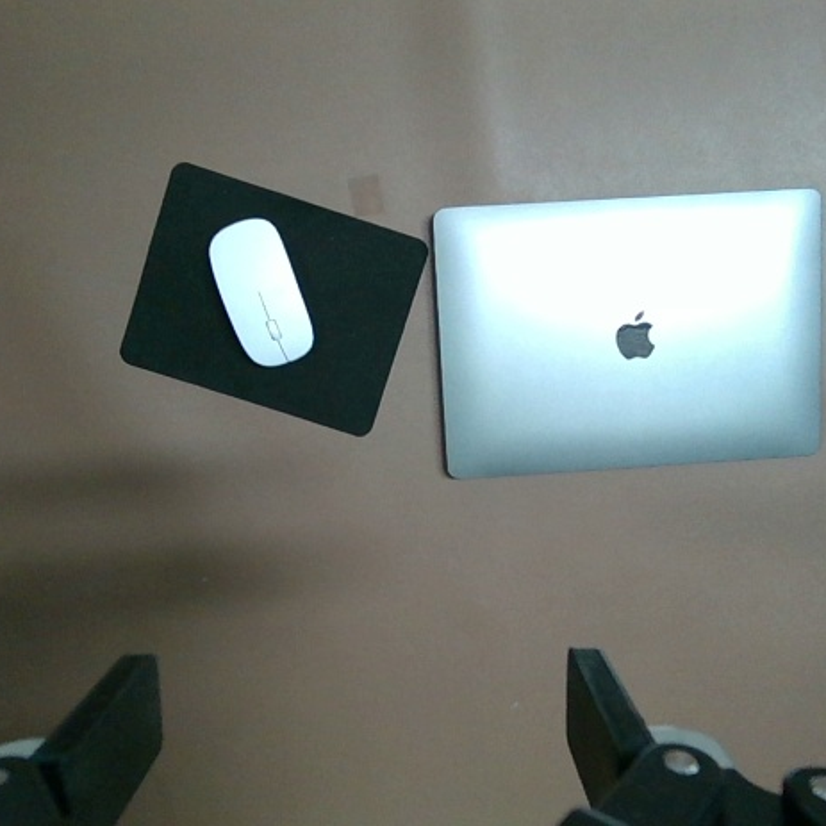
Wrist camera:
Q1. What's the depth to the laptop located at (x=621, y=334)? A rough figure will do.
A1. Approximately 541 millimeters.

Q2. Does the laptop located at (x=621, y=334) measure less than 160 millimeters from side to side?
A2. No.

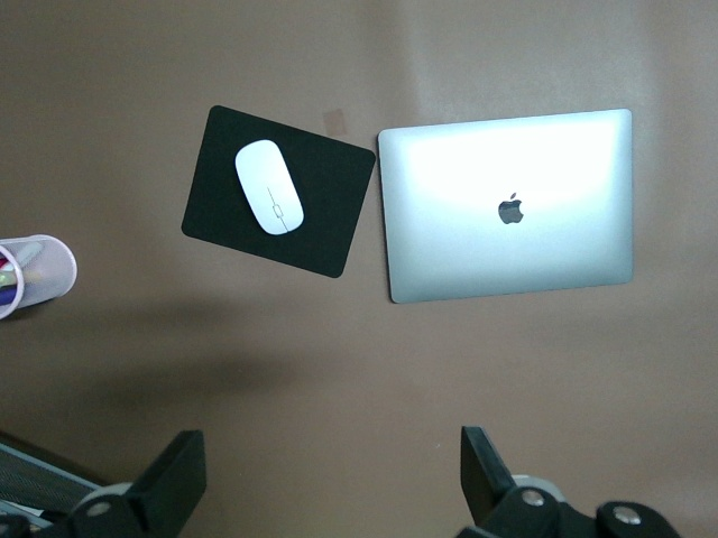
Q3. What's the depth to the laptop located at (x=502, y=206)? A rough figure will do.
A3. Approximately 526 millimeters.

